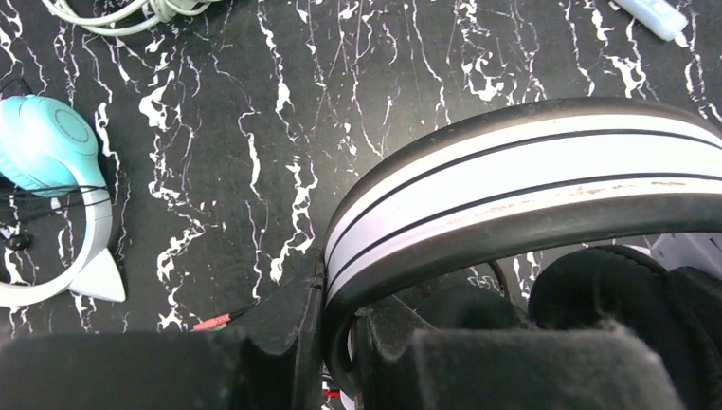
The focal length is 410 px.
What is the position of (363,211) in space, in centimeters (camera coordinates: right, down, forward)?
(0.0, 0.2, 10.3)

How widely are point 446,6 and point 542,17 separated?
8.9 centimetres

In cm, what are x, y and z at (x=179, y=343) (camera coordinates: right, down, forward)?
(-1.5, 1.1, 3.3)

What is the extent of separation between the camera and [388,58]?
388mm

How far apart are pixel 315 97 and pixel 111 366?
0.374m

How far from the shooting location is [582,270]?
19.6 centimetres

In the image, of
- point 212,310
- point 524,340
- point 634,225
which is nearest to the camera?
point 524,340

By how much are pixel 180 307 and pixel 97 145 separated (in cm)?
16.9

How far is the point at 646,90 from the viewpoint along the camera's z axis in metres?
0.385

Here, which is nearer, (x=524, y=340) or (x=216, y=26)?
(x=524, y=340)

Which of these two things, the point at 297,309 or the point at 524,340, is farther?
the point at 297,309

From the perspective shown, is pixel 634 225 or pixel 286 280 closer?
pixel 634 225

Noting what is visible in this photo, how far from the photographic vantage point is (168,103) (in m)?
0.386

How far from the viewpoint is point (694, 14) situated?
389 mm

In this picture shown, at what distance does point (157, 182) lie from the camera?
0.382m

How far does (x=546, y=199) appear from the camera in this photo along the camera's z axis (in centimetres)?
7.7

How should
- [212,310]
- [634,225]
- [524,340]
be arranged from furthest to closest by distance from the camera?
[212,310], [634,225], [524,340]

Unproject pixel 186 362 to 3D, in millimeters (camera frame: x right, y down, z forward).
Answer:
(-14, 13, 32)

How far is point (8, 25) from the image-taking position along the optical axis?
1.286 ft

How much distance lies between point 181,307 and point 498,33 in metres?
0.392

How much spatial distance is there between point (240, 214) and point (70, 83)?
215 mm

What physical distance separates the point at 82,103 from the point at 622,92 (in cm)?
51.1

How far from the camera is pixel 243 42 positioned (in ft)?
1.279
